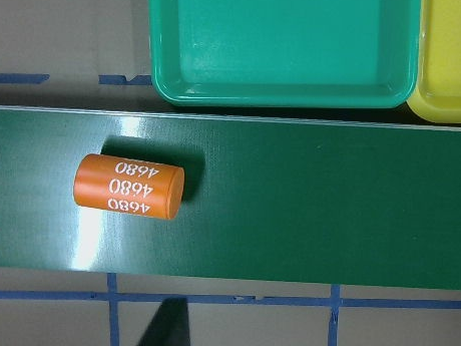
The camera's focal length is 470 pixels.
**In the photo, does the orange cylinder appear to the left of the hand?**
yes

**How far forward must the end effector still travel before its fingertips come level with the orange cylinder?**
around 23 centimetres

